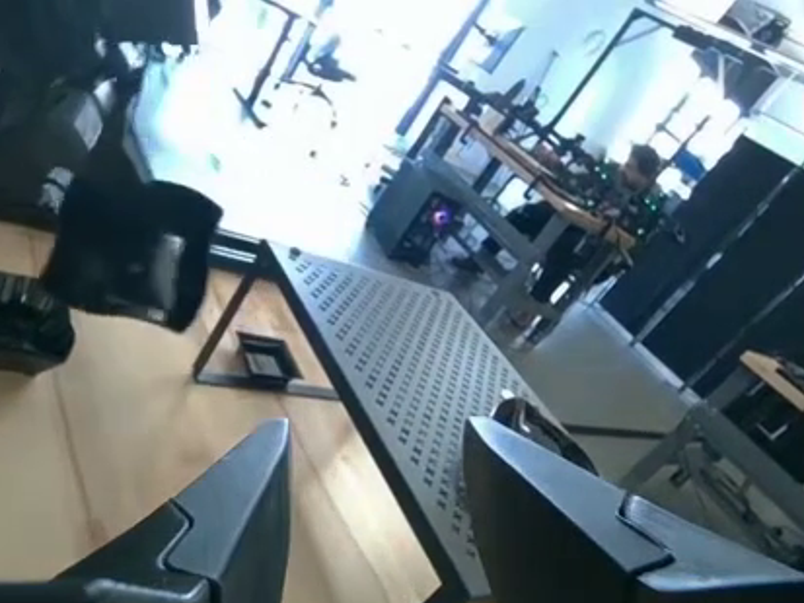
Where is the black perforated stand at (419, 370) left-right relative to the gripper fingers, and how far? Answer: With respect to the gripper tips, the lateral displacement of the black perforated stand at (419, 370) is 5.4 cm right.
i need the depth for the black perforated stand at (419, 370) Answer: The black perforated stand at (419, 370) has a depth from the camera of 47.6 cm.
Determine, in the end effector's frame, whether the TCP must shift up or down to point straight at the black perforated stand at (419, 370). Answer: To aim directly at the black perforated stand at (419, 370), the end effector must shift, in its own frame, down.
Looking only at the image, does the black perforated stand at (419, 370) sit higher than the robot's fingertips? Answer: Yes.
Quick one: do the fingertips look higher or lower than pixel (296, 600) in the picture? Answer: In the picture, the fingertips appear higher than pixel (296, 600).
